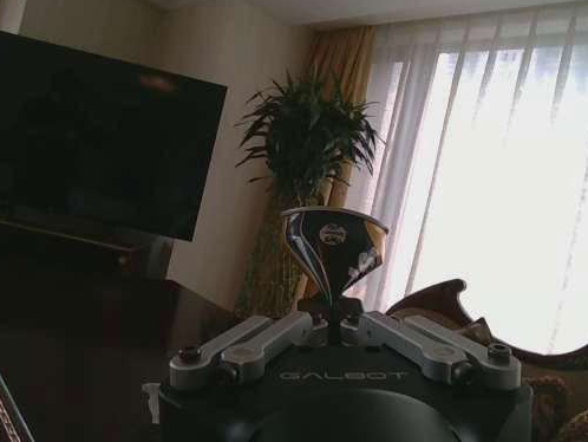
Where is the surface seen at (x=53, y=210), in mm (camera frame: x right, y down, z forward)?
(-1326, -57, 2578)

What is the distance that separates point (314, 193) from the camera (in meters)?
2.451

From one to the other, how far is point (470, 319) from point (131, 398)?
154.9 cm

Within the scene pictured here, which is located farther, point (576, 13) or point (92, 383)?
point (576, 13)

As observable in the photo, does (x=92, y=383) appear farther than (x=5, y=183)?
No

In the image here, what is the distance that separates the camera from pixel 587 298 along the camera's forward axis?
6.724ft

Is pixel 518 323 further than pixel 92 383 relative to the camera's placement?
Yes

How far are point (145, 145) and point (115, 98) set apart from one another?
0.308 metres

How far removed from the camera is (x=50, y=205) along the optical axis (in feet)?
8.438

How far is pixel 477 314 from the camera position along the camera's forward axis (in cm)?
236.7

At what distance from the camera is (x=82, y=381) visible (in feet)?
1.724

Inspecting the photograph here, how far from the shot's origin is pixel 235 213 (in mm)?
3188

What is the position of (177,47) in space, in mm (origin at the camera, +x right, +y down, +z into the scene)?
(-810, -1212, 3191)

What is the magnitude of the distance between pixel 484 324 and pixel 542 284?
0.838m

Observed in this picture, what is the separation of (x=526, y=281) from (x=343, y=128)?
3.851 ft

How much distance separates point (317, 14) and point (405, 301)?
1932 mm

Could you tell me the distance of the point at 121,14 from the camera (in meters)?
3.240

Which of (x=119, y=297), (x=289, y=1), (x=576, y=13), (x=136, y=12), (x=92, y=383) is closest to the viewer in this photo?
(x=92, y=383)

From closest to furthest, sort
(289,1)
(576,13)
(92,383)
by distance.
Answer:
(92,383) → (576,13) → (289,1)

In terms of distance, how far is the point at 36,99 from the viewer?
251.7 cm

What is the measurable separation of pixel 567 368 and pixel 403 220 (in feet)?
4.380

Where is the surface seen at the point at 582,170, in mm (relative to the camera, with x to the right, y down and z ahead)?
(1365, -237, 2122)

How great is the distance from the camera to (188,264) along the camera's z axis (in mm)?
3027
